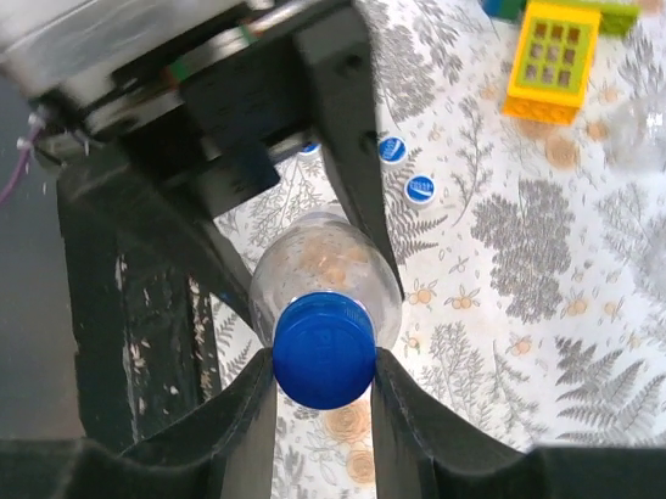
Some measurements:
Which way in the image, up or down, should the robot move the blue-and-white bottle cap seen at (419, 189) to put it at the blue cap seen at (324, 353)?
down
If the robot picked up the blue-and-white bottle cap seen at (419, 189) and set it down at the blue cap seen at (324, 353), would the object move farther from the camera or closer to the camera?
closer
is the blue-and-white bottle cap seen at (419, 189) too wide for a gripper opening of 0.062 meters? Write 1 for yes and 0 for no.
0
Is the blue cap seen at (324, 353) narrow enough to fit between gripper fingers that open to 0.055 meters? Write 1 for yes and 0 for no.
1
